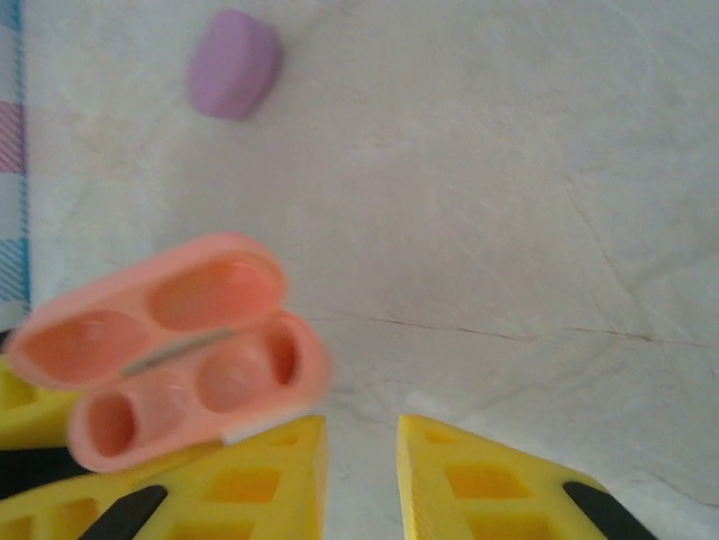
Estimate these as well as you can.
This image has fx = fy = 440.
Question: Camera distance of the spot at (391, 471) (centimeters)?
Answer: 21.3 cm

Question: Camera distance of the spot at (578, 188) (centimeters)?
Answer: 15.1 cm

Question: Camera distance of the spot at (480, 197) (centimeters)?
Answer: 17.3 cm

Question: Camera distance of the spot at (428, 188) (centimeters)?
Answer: 18.7 cm

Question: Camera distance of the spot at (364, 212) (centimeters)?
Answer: 20.9 cm

